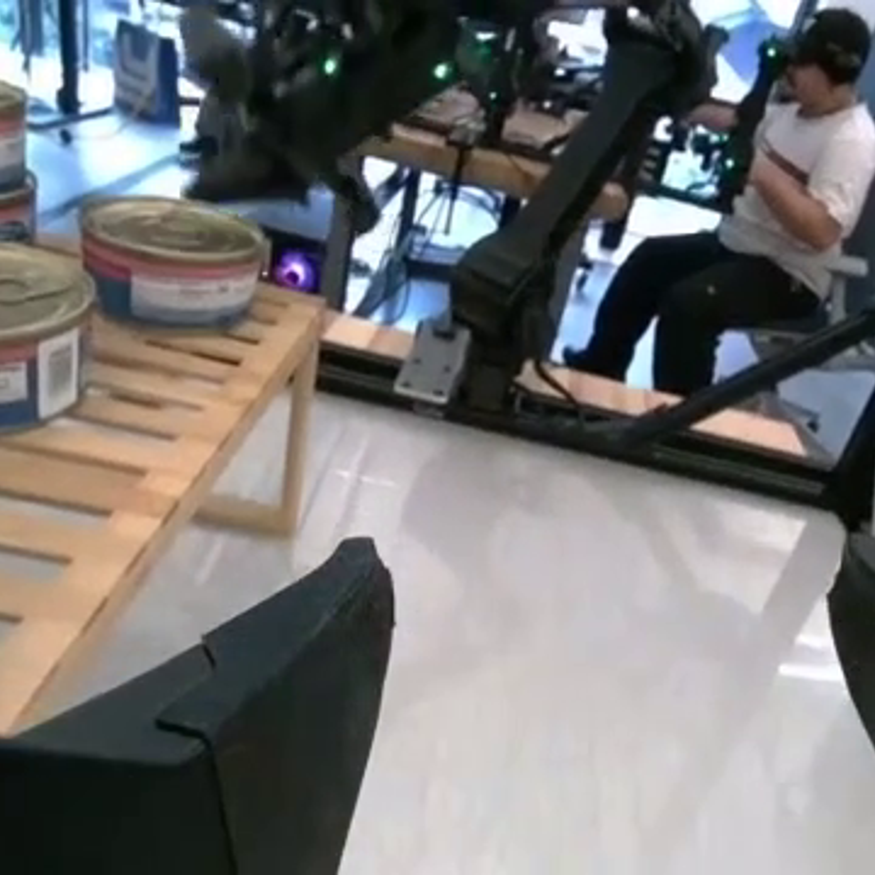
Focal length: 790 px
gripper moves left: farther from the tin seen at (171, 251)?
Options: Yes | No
No
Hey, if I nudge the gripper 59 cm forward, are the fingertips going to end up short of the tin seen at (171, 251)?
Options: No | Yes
No
